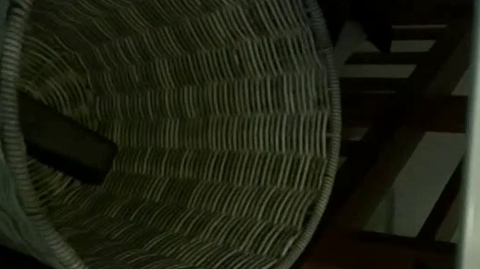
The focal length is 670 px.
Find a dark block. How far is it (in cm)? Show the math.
Position in the image: (65, 142)
Endpoints: (49, 165), (72, 118)
Size in pixels = √((72 − 49)² + (165 − 118)²) = 52 px
True size ≈ 4.7 cm
Depth = focal length × true size / size in pixels = 670 × 4.7 / 52 = 60.6 cm
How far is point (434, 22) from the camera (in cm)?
134.9
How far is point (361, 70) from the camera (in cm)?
128.5
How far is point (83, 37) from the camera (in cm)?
62.5
